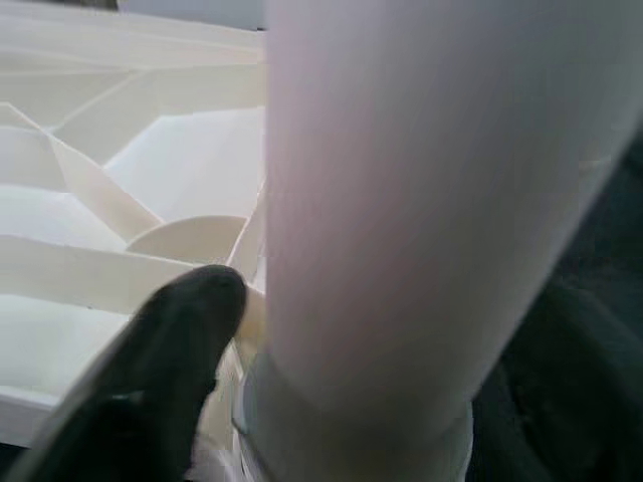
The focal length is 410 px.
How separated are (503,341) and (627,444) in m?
0.020

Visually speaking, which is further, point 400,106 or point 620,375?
point 620,375

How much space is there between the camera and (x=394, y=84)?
0.034 m

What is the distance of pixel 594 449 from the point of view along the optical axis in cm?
6.1

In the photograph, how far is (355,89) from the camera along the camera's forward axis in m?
0.036

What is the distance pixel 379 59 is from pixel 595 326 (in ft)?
0.172

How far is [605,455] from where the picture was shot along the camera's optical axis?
6.0cm

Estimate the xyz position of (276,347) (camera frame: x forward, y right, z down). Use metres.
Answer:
(0.064, -0.007, 0.018)

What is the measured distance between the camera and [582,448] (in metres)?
0.062

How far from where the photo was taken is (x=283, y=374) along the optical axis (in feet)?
0.215

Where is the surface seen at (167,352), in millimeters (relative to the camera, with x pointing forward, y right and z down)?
(66, -25, 19)

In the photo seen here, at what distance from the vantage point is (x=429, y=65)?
0.032 m

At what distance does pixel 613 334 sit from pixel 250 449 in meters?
0.061

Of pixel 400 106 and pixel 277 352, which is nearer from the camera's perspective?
pixel 400 106

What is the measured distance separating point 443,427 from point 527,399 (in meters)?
0.015

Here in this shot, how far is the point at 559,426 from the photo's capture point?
0.207 ft

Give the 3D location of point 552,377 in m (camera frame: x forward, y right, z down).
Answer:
(0.068, 0.039, 0.024)

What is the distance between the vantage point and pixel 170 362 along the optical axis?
6.6cm

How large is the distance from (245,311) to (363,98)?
2.95 inches
